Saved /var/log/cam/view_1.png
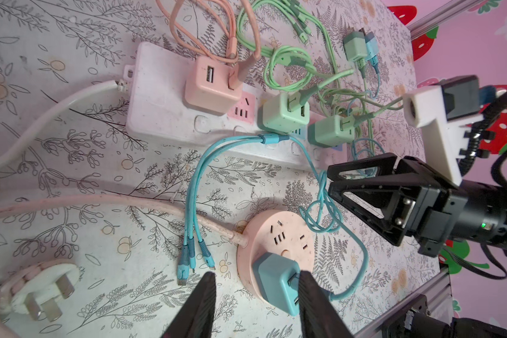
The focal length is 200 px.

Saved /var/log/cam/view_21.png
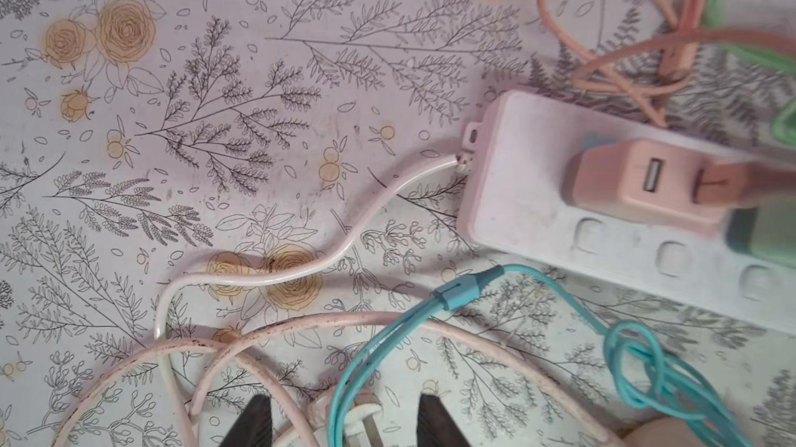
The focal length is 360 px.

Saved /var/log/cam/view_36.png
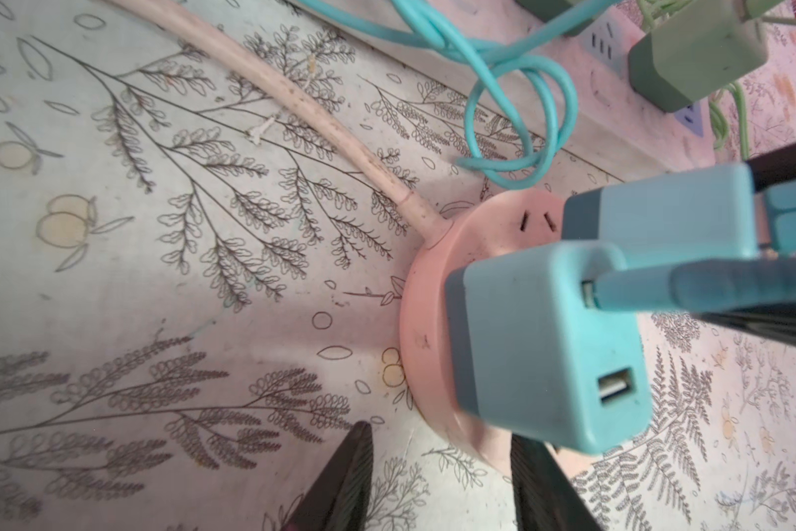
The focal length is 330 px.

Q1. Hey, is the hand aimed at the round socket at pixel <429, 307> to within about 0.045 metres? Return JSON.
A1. {"result": true}

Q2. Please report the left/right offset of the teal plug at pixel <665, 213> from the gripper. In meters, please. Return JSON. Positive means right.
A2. {"right_m": 0.057}

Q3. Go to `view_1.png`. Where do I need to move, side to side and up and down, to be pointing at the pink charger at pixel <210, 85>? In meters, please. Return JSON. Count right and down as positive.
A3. {"right_m": -0.035, "down_m": -0.070}

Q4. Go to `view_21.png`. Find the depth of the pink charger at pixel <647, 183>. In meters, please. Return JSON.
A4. {"result_m": 0.138}

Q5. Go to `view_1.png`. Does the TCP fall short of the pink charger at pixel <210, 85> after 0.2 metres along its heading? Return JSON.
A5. {"result": false}

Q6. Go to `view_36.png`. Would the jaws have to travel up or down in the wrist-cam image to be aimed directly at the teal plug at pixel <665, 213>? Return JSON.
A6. {"result": "up"}

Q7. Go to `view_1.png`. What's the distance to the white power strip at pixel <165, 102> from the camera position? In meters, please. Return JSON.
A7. {"result_m": 0.180}

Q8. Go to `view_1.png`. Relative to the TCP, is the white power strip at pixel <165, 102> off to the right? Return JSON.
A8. {"result": false}

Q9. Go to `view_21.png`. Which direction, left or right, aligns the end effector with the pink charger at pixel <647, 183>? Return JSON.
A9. {"result": "right"}

